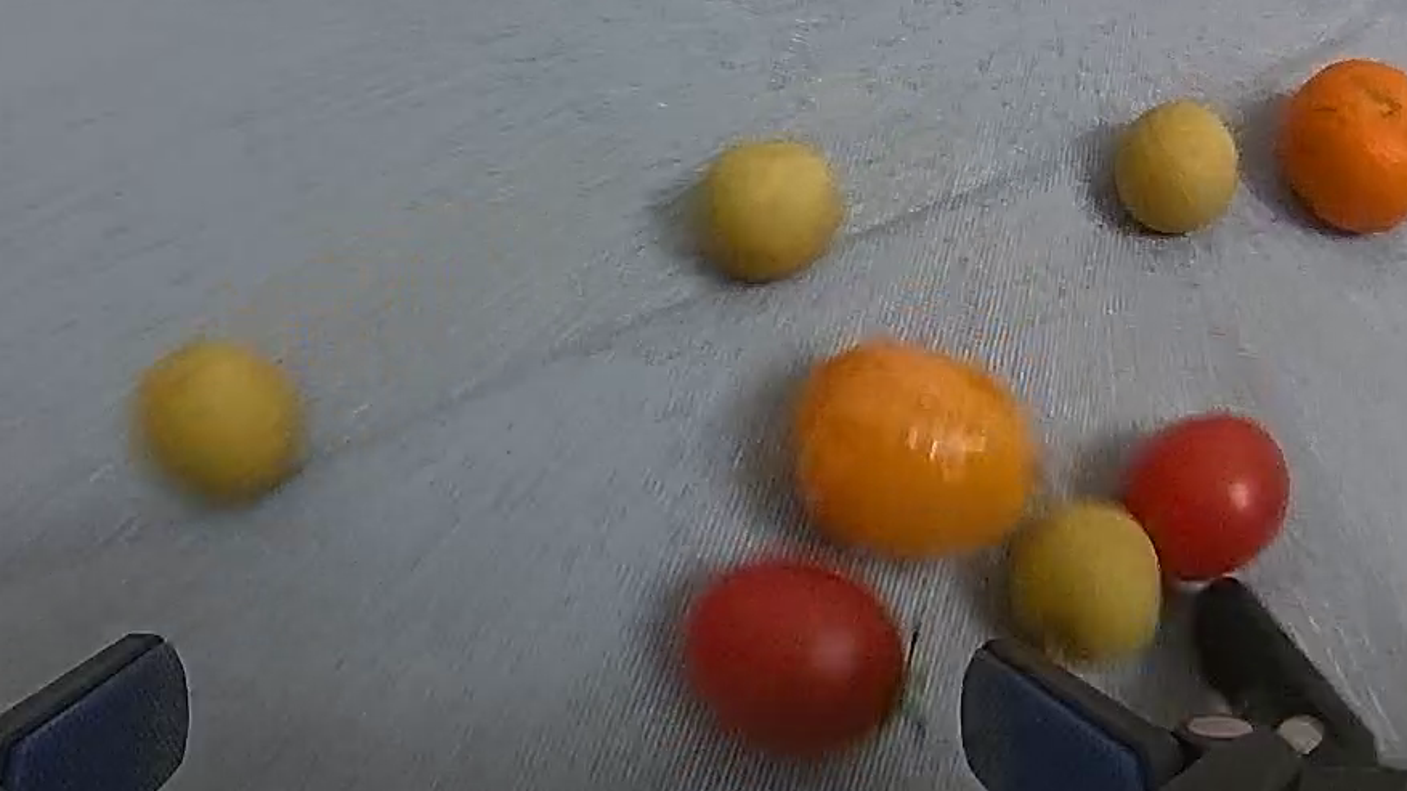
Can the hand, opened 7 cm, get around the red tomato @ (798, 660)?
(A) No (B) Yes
B
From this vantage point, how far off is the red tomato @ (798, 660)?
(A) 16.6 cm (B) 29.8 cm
A
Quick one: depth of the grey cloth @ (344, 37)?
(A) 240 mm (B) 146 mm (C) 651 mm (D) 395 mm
A
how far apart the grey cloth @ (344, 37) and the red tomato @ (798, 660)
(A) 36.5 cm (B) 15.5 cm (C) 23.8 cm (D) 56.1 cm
B
